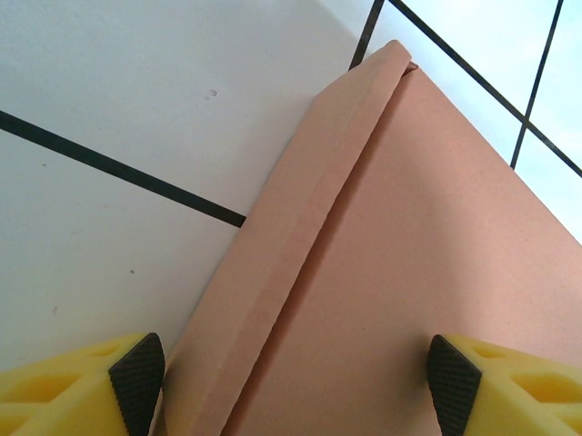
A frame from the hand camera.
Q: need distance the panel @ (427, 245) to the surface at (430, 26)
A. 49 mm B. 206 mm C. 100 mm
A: C.
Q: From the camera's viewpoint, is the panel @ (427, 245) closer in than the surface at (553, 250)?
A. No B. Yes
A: B.
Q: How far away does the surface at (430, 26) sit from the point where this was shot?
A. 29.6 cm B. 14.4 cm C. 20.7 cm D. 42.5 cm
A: B.
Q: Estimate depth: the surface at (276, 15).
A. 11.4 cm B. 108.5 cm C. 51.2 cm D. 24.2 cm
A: A.
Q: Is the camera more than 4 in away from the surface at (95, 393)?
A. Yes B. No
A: B.
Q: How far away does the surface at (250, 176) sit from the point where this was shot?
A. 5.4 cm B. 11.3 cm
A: B.
